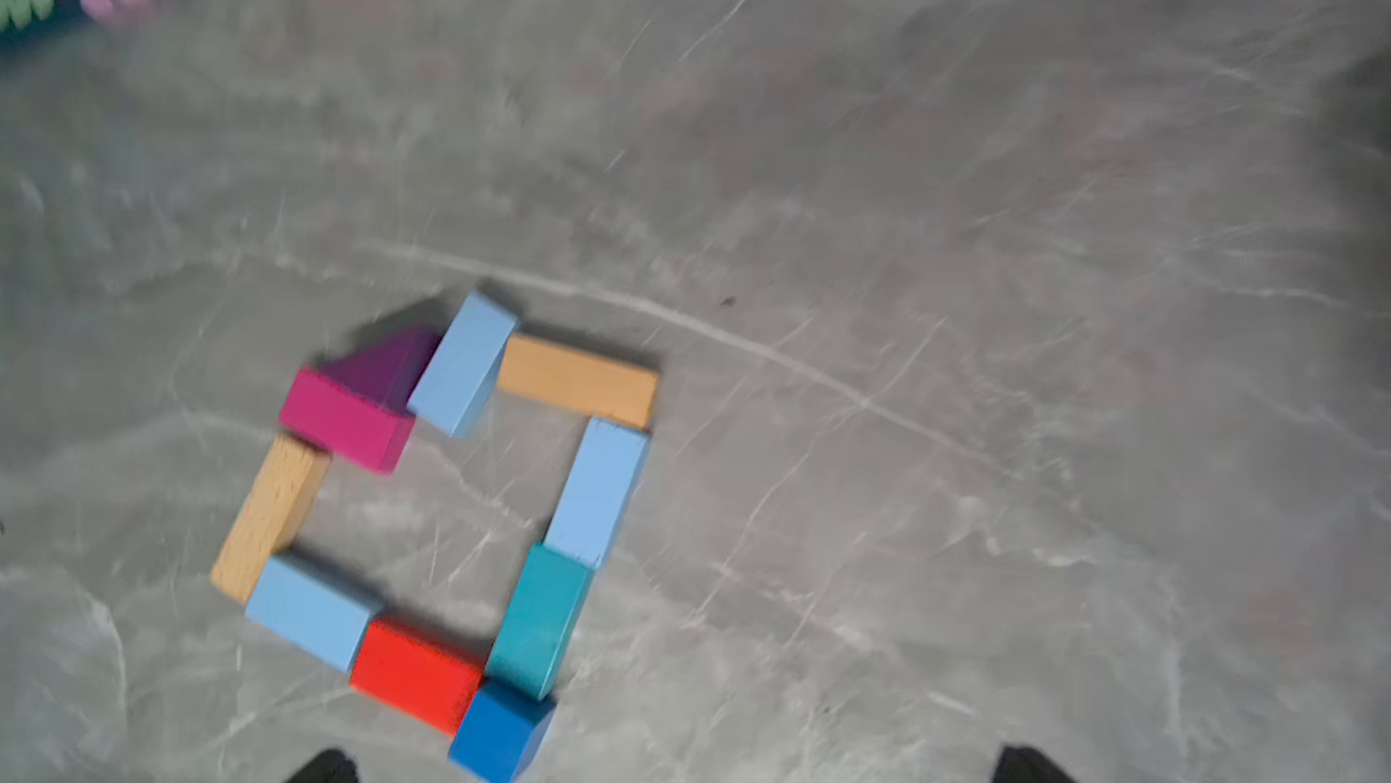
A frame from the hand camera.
What's the overall length of the red block near (413, 674) (cm)?
about 5.8 centimetres
Determine the length of the light blue block near (317, 613). Give it in cm.
about 6.0 centimetres
What width must the gripper clear to close on the light blue block near (317, 613) (cm)?
about 3.3 centimetres
